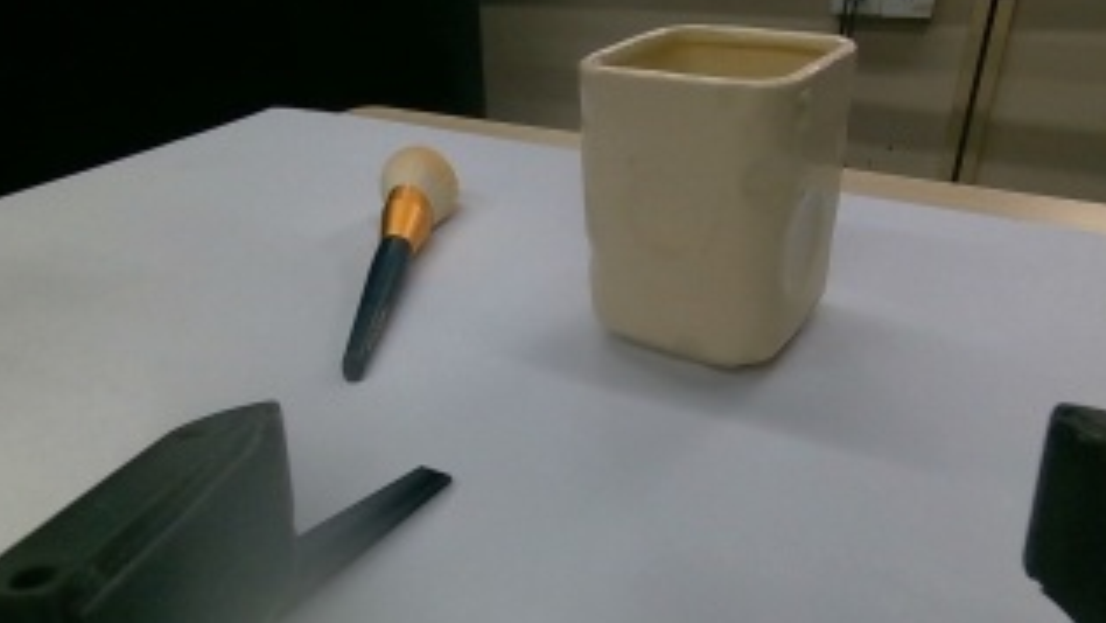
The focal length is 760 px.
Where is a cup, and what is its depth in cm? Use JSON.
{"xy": [712, 99], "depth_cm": 23.4}
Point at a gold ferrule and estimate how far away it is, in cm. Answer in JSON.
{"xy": [407, 208], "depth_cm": 39.4}
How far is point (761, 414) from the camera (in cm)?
27.0
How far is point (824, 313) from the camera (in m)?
0.327
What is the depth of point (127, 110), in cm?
115.9
